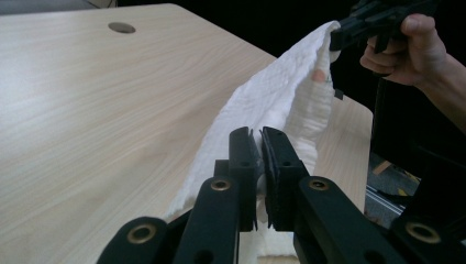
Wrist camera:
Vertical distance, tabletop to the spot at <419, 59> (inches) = 6
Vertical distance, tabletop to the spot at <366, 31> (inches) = 7
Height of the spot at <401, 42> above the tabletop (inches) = 7
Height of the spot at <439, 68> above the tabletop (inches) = 6
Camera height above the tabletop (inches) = 9
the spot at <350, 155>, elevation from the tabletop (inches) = 0
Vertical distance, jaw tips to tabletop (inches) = 6
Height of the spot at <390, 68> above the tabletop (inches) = 5
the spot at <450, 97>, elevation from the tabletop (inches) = 5
